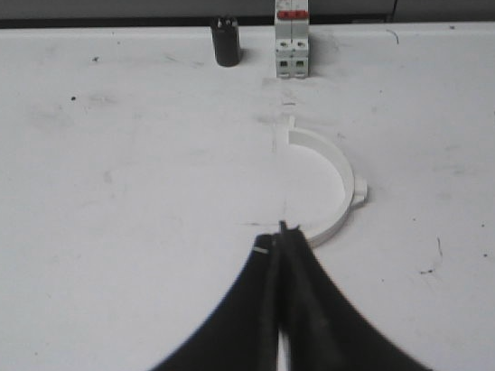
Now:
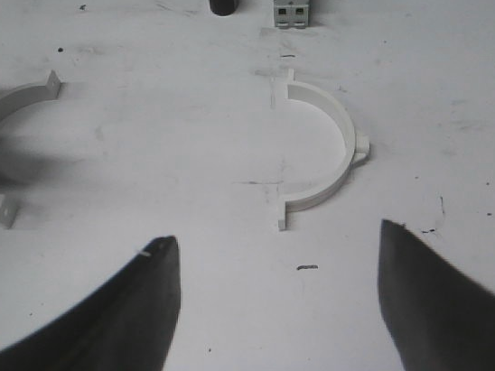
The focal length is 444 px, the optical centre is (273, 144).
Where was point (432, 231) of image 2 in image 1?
[430, 272]
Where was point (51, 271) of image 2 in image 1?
[56, 311]
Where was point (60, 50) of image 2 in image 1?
[73, 98]
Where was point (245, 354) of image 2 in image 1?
out of view
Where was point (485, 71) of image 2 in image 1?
[476, 119]
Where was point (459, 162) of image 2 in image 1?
[454, 205]
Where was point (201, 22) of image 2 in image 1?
[208, 73]
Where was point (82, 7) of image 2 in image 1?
[95, 59]
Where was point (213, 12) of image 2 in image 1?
[219, 64]
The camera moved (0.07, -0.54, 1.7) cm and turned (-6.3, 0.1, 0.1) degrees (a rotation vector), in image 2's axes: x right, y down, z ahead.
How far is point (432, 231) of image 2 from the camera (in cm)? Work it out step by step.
Same point in image 1: (430, 272)
Lens distortion: small
With the camera's turn undone = (430, 272) rotated by (6.3, -0.1, -0.1) degrees = (425, 220)
Disparity in y = 220 - 231 = -11 px
Pixels from centre = 220 - 144 = 76 px
Depth = (focal length * move down - pixels from centre * move ahead) / disparity = (444 * (-0.54) - 76 * 1.7) / (-11) = (-239.76 - 129.2) / (-11) = -368.96 / (-11) = 33.5 cm
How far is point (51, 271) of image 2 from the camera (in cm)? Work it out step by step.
Same point in image 1: (56, 311)
Lens distortion: small
With the camera's turn undone = (56, 311) rotated by (6.3, -0.1, -0.1) degrees = (63, 258)
Disparity in y = 258 - 271 = -13 px
Pixels from centre = 258 - 144 = 114 px
Depth = (focal length * move down - pixels from centre * move ahead) / disparity = (444 * (-0.54) - 114 * 1.7) / (-13) = (-239.76 - 193.8) / (-13) = -433.56 / (-13) = 33.4 cm
